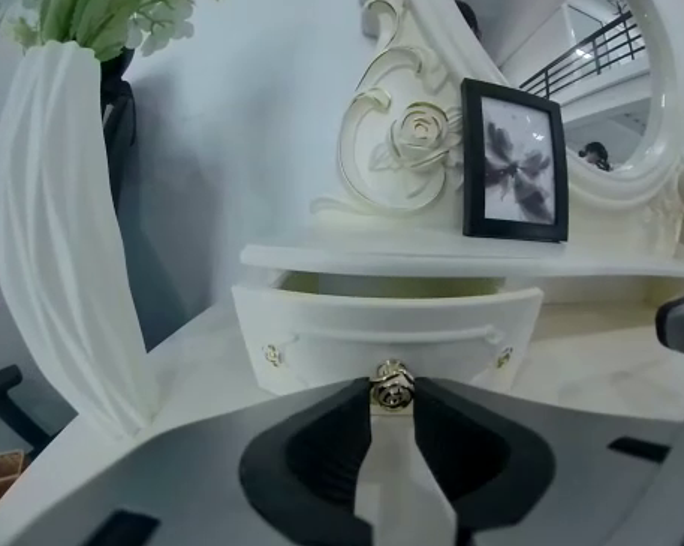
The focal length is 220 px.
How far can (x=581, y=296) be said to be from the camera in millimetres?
199

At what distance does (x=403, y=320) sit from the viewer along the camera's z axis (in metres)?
0.102

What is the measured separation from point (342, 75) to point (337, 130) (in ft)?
0.233

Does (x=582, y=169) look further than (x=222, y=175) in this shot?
No

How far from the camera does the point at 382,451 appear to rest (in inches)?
4.23

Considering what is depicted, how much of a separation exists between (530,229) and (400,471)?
0.218 meters

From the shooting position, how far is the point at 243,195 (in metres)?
0.301

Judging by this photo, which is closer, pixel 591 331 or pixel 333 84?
pixel 591 331

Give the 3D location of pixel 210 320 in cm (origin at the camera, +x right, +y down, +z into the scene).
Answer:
(-15.1, 5.4, 24.6)

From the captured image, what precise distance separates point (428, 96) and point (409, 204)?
120mm

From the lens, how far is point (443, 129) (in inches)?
7.20

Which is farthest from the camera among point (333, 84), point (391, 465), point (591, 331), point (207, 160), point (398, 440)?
point (207, 160)

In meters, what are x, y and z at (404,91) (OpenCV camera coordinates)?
(0.058, -0.191, 0.191)

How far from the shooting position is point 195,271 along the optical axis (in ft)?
1.178

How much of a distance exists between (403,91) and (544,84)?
0.613 feet

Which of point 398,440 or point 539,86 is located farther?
point 539,86

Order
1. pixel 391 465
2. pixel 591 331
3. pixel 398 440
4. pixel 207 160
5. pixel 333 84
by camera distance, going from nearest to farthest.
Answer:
1. pixel 391 465
2. pixel 398 440
3. pixel 591 331
4. pixel 333 84
5. pixel 207 160

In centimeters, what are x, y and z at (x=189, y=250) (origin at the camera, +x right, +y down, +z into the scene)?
(-25.1, -3.4, 34.8)

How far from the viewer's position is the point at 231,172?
295 mm

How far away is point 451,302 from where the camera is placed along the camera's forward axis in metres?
0.098

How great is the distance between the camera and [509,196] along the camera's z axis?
0.533ft

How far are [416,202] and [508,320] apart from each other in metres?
0.159

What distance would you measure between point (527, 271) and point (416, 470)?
0.421 ft
